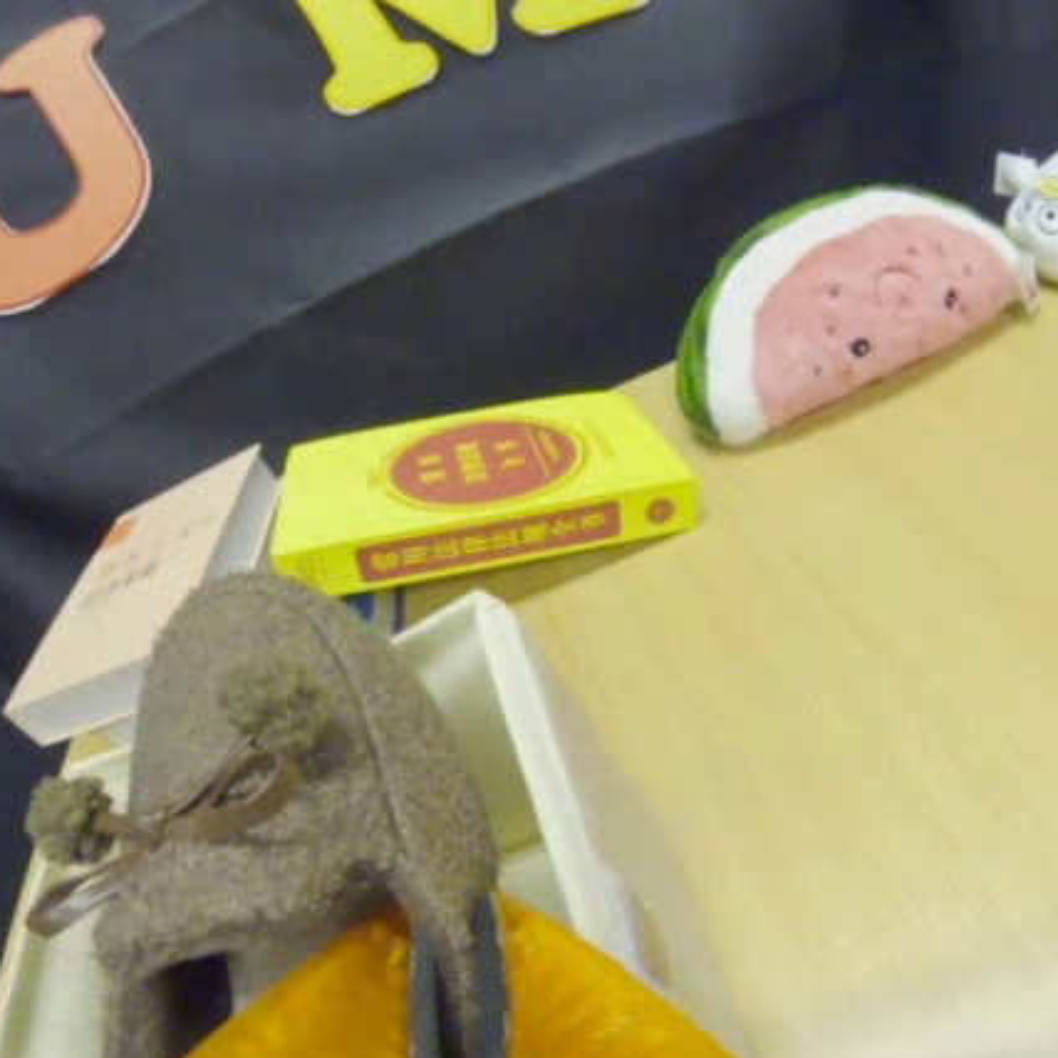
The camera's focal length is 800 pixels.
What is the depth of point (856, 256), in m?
0.480
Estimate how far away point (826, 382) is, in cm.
51.3
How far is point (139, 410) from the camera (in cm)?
79.1
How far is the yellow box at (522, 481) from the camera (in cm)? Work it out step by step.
Real size ≈ 27.0 cm
Opposite edges: (274, 526), (678, 454)
Size in pixels = √((678 − 274)² + (526 − 454)²) = 410 px
Depth = focal length × real size / size in pixels = 800 × 27.0 / 410 = 52.7 cm
